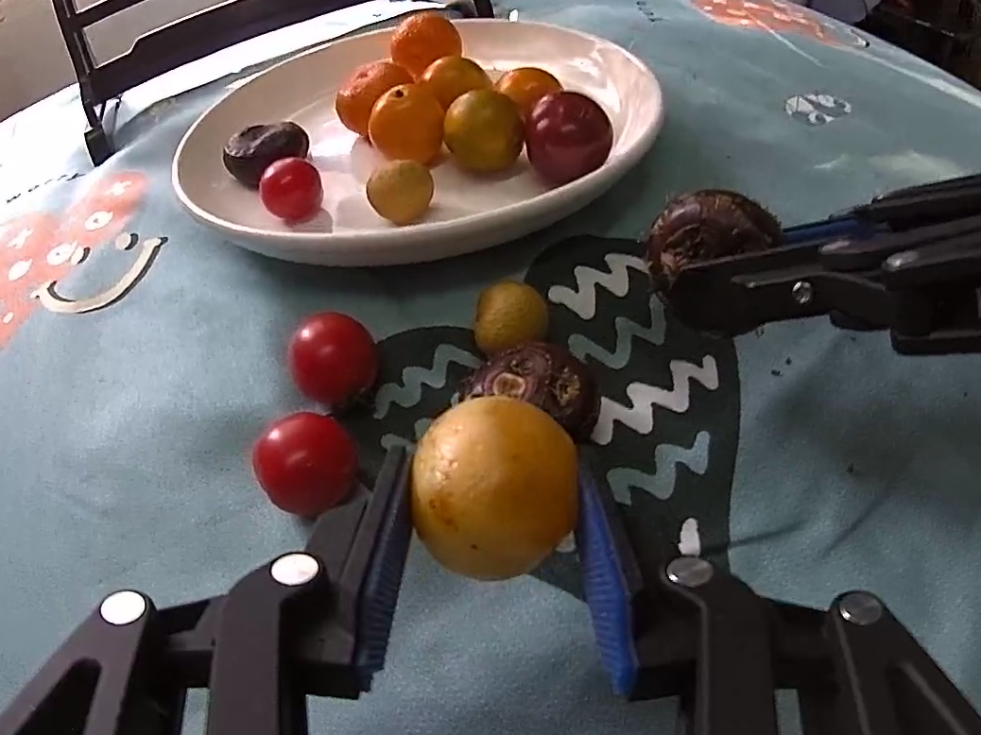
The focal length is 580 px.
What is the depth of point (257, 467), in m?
0.153
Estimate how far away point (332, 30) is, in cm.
48.6
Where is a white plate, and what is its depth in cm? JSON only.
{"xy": [502, 218], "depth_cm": 19.7}
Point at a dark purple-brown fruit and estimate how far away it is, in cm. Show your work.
Pixel: (539, 372)
Endpoints: (484, 363), (599, 404)
Size in pixels = sqrt((599 - 484)^2 + (404 - 363)^2) = 122 px
Actual size ≈ 3.7 cm
Depth = focal length * actual size / size in pixels = 580 * 3.7 / 122 = 17.6 cm
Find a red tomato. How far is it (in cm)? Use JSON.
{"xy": [292, 184], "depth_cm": 24.3}
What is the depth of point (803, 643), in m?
0.063
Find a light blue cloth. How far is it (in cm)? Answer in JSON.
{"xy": [51, 453], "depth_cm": 17.2}
